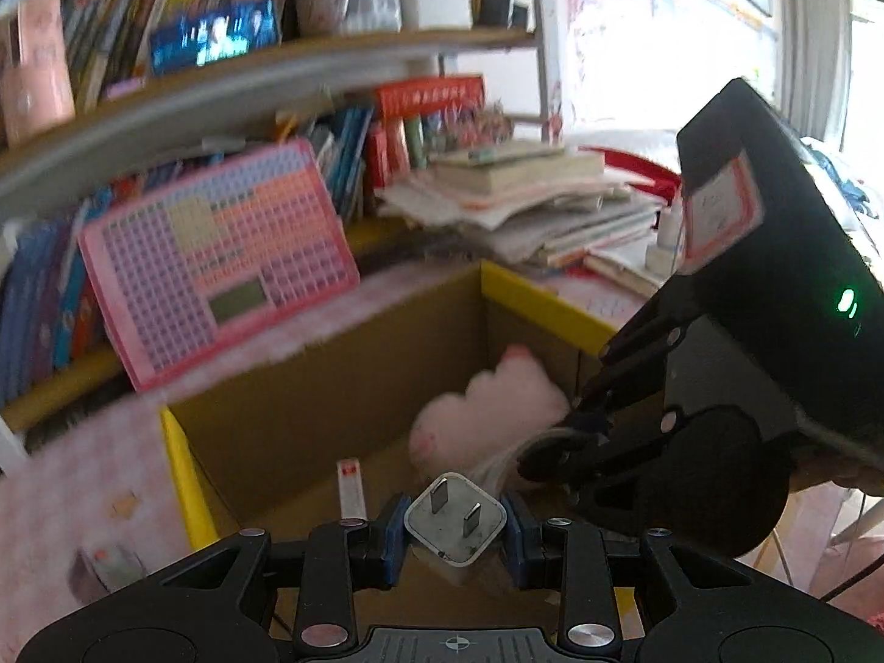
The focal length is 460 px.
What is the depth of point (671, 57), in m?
1.21
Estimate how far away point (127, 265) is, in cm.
40.6
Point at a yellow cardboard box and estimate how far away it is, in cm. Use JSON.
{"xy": [181, 466], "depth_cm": 19.3}
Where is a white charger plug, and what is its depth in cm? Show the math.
Location: (457, 524)
Edge pixels: (427, 550), (482, 490)
Size in pixels = √((482 − 427)² + (550 − 490)²) = 81 px
Physical size ≈ 2.4 cm
Distance from the camera = focal length × physical size / size in pixels = 460 × 2.4 / 81 = 13.6 cm
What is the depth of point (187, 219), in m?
0.44
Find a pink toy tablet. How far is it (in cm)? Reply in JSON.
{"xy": [215, 265], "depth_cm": 46.8}
